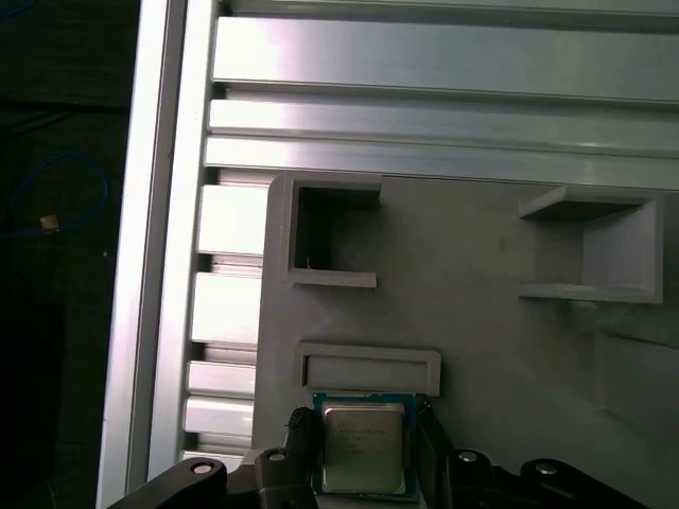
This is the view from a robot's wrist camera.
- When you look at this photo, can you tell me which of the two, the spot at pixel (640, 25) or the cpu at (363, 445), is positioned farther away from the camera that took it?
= spot at pixel (640, 25)
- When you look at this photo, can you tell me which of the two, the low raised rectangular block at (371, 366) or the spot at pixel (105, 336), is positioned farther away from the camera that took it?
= spot at pixel (105, 336)
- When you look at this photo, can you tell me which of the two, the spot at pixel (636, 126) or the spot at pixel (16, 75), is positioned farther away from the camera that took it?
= spot at pixel (16, 75)
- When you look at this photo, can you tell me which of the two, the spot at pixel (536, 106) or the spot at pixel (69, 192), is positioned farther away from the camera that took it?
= spot at pixel (69, 192)
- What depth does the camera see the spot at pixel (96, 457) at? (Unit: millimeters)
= 1038
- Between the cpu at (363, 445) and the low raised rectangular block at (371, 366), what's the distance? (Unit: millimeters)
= 31
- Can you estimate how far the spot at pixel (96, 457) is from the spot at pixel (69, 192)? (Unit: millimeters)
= 680
